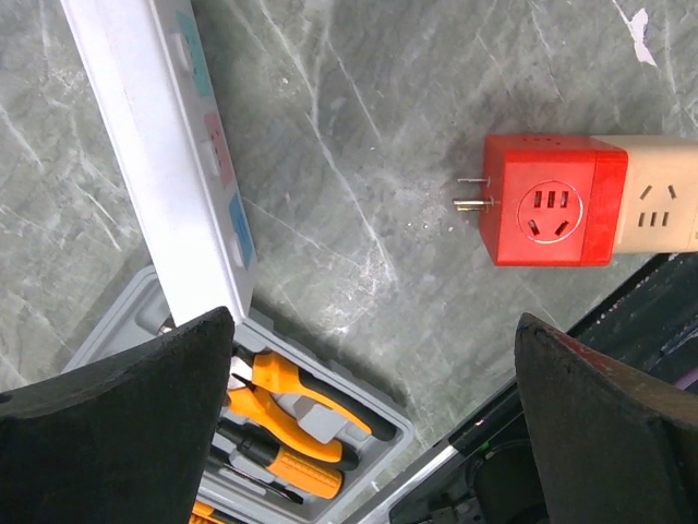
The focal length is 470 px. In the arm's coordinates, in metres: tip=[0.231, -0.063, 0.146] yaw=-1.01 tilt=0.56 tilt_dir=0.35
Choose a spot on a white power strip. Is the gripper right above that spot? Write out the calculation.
White power strip: at (167, 164)
Where the gripper would land: (355, 217)
Offset right in the image ≈ -0.074 m
Offset up in the image ≈ 0.042 m
Image right, in the arm's axes = (cos(yaw), sin(yaw)) = (cos(-1.01), sin(-1.01)) = (0.532, -0.847)
Image up, in the arm's axes = (-sin(yaw), cos(yaw)) = (0.847, 0.532)
Move = offset right * image right + offset up * image up = -0.074 * (0.532, -0.847) + 0.042 * (0.847, 0.532) = (-0.004, 0.085) m
New position = tip + move = (0.231, -0.063) + (-0.004, 0.085) = (0.227, 0.022) m
Distance to move = sqrt((-0.004)^2 + 0.085^2) = 0.085 m
Lined up (within 0.02 m)? 0.085 >= 0.02, so no
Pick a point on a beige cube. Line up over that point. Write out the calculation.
Beige cube: at (669, 202)
Where the gripper would land: (355, 217)
Offset right in the image ≈ 0.157 m
Offset up in the image ≈ 0.018 m
Image right, in the arm's axes = (cos(yaw), sin(yaw)) = (cos(-1.01), sin(-1.01)) = (0.532, -0.847)
Image up, in the arm's axes = (-sin(yaw), cos(yaw)) = (0.847, 0.532)
Move = offset right * image right + offset up * image up = 0.157 * (0.532, -0.847) + 0.018 * (0.847, 0.532) = (0.099, -0.123) m
New position = tip + move = (0.231, -0.063) + (0.099, -0.123) = (0.330, -0.186) m
Distance to move = sqrt(0.099^2 + (-0.123)^2) = 0.158 m
Lined up to begin with (within 0.02 m)? 0.158 >= 0.02, so no
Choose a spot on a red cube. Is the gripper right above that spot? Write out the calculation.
Red cube: at (549, 213)
Where the gripper would land: (355, 217)
Offset right in the image ≈ 0.092 m
Offset up in the image ≈ 0.014 m
Image right, in the arm's axes = (cos(yaw), sin(yaw)) = (cos(-1.01), sin(-1.01)) = (0.532, -0.847)
Image up, in the arm's axes = (-sin(yaw), cos(yaw)) = (0.847, 0.532)
Move = offset right * image right + offset up * image up = 0.092 * (0.532, -0.847) + 0.014 * (0.847, 0.532) = (0.061, -0.070) m
New position = tip + move = (0.231, -0.063) + (0.061, -0.070) = (0.292, -0.133) m
Distance to move = sqrt(0.061^2 + (-0.070)^2) = 0.093 m
Lined up (within 0.02 m)? 0.093 >= 0.02, so no
